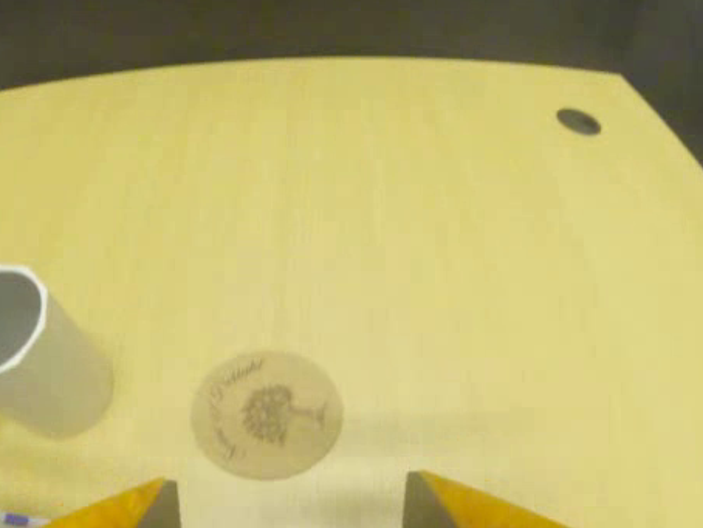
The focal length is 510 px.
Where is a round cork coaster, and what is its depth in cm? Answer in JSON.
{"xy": [268, 403], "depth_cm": 26.5}
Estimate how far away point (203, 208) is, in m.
0.388
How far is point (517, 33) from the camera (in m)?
0.537
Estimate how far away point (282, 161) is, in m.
0.430
